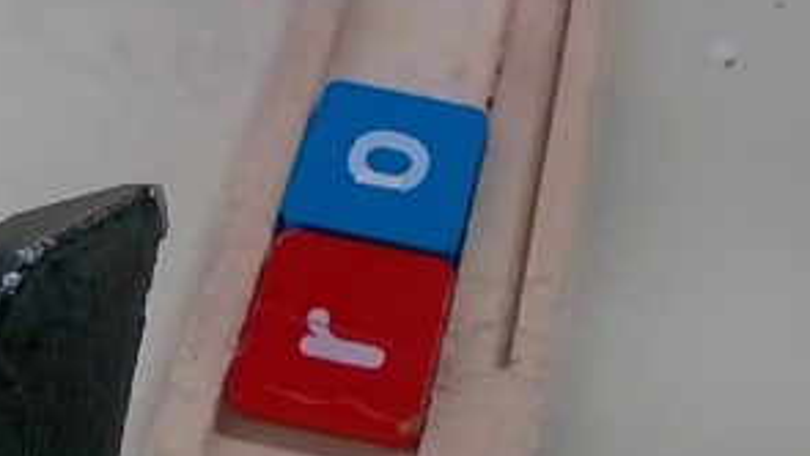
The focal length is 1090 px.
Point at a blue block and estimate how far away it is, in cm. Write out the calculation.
Pixel: (388, 166)
Edges: (299, 149), (474, 186)
Apparent span = sqrt((474 - 299)**2 + (186 - 149)**2) = 179 px
Real span ~ 3.1 cm
Depth = focal length * real span / apparent span = 1090 * 3.1 / 179 = 18.9 cm
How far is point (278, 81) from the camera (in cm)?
20.0
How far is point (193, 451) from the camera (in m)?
0.163
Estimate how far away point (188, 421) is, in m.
0.166
